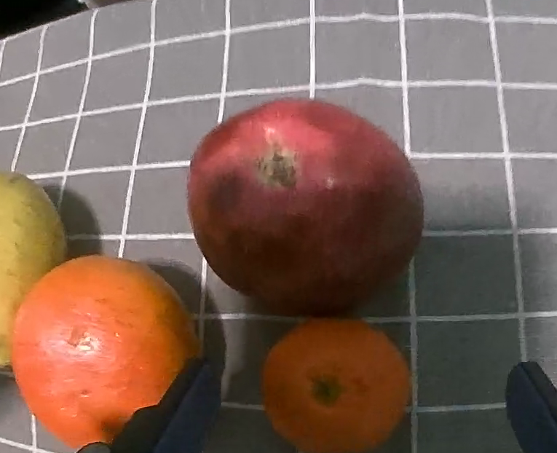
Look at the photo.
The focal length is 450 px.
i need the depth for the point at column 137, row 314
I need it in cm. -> The camera is 12.4 centimetres from the point at column 137, row 314.
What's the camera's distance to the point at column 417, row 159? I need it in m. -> It's roughly 0.169 metres from the lens.
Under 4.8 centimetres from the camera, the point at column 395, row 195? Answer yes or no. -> no
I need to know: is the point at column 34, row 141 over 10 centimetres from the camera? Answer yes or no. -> yes
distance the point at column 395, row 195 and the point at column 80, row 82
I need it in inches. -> It's about 7.3 inches.
